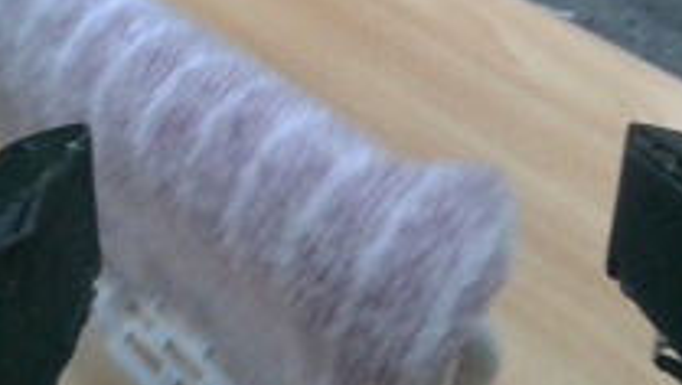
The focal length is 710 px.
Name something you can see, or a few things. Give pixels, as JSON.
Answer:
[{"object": "towel", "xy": [256, 174]}]

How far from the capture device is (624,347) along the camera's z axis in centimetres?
30.9

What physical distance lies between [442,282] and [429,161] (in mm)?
243

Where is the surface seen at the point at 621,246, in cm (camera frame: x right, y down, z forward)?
(3.7, 0.7, 9.8)

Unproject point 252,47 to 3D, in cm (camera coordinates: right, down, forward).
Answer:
(-5.2, -8.5, 40.7)

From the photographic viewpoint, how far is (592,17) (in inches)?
50.71

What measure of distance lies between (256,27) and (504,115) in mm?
153

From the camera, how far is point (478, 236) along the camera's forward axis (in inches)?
4.83

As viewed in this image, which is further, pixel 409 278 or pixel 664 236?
pixel 409 278

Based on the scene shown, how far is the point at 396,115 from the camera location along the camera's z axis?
1.238 feet

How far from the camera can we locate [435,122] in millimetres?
374

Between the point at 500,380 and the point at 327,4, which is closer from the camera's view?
the point at 500,380

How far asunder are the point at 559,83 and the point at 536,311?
0.444 feet

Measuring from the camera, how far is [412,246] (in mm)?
122

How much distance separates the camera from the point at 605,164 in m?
0.359

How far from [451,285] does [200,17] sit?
1.117 feet

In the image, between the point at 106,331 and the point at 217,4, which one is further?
the point at 217,4

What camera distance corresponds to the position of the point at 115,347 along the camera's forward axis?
11.99 inches
